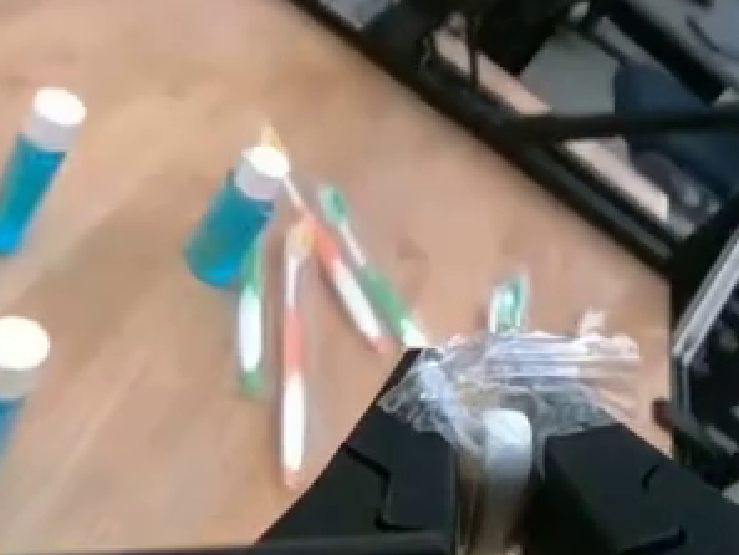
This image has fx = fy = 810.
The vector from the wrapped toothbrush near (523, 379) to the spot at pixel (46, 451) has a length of 0.318 m.
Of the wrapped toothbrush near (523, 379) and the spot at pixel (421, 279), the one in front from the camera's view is the wrapped toothbrush near (523, 379).
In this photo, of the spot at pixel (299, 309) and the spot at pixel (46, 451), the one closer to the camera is the spot at pixel (46, 451).
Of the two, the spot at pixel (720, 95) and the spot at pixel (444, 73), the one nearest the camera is the spot at pixel (444, 73).
